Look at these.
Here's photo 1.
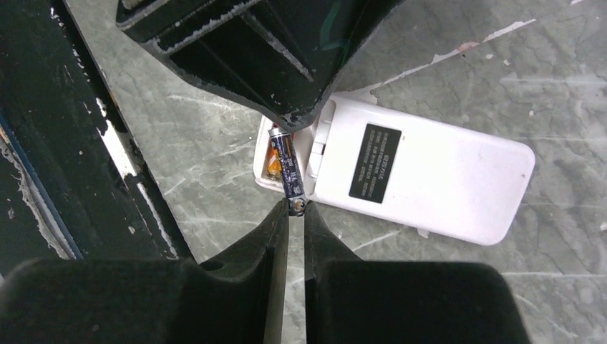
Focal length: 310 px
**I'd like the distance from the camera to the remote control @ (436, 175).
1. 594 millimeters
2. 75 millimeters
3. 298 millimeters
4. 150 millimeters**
4. 150 millimeters

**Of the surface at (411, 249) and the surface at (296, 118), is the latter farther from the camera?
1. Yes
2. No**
2. No

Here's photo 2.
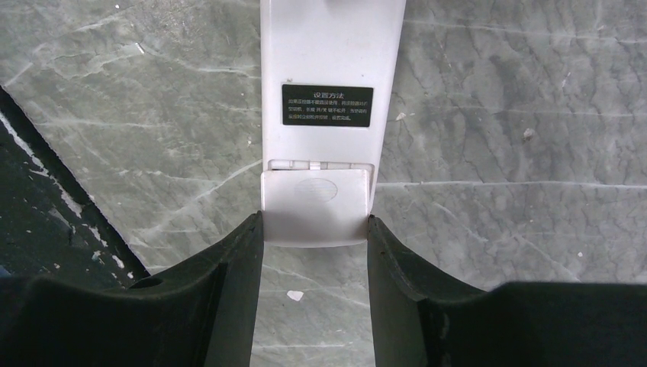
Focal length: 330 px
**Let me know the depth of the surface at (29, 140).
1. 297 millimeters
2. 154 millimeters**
2. 154 millimeters

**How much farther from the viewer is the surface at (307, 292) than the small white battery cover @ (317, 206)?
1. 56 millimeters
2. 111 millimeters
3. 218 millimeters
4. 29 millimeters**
1. 56 millimeters

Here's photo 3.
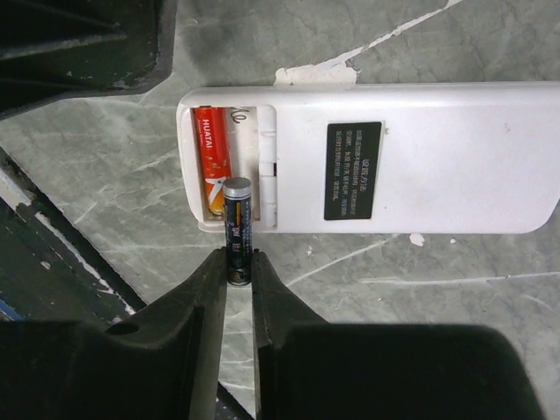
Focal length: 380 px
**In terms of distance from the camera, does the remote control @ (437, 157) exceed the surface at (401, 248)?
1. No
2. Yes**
1. No

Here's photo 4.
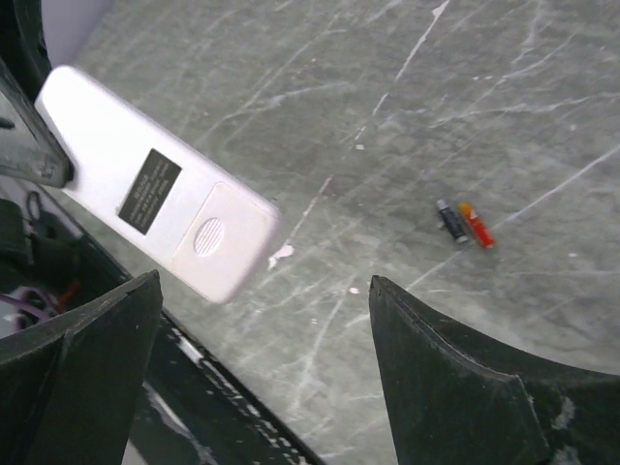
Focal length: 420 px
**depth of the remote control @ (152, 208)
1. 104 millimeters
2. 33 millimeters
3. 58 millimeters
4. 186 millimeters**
4. 186 millimeters

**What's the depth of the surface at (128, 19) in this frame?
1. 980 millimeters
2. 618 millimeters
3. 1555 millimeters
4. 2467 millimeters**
2. 618 millimeters

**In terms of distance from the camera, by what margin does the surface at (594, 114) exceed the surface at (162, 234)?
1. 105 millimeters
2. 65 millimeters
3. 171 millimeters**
3. 171 millimeters

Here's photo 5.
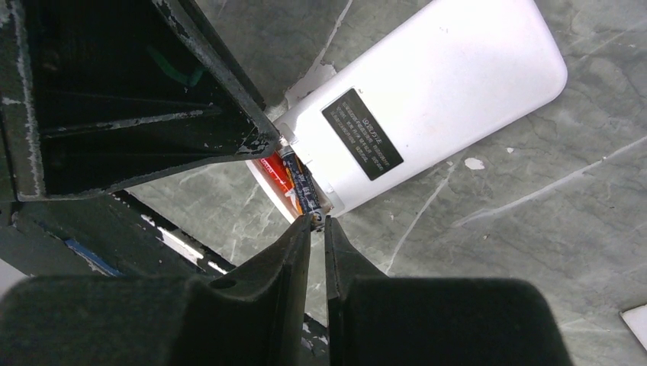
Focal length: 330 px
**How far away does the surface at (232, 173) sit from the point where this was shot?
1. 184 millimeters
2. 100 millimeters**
1. 184 millimeters

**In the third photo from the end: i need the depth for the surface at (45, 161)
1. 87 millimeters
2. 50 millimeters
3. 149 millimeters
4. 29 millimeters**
3. 149 millimeters

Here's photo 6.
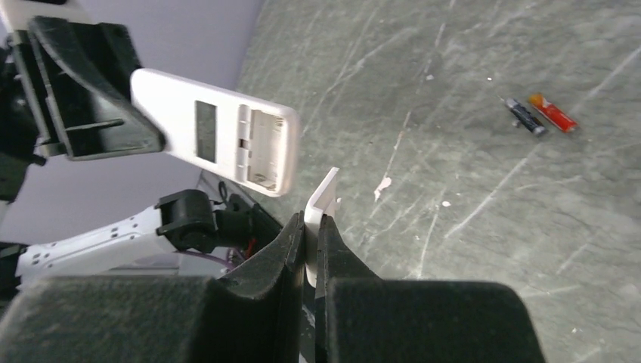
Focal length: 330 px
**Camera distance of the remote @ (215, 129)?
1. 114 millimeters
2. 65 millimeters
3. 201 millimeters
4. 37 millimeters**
3. 201 millimeters

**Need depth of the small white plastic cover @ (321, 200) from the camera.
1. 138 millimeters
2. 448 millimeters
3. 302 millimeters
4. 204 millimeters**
1. 138 millimeters

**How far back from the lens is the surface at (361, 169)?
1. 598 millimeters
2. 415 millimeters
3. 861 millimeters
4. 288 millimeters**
2. 415 millimeters

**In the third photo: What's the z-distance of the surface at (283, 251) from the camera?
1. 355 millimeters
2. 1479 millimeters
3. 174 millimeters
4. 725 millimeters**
3. 174 millimeters

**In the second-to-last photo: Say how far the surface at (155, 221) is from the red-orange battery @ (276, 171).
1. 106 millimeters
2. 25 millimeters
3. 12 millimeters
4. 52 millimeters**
1. 106 millimeters

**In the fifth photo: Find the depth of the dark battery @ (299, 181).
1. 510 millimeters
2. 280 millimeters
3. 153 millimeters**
3. 153 millimeters

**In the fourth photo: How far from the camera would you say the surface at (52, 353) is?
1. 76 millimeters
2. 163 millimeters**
1. 76 millimeters

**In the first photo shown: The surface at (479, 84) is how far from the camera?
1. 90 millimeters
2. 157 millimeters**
2. 157 millimeters

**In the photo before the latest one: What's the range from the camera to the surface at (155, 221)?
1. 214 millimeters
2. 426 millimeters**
1. 214 millimeters

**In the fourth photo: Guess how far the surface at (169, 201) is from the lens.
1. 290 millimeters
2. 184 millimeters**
2. 184 millimeters

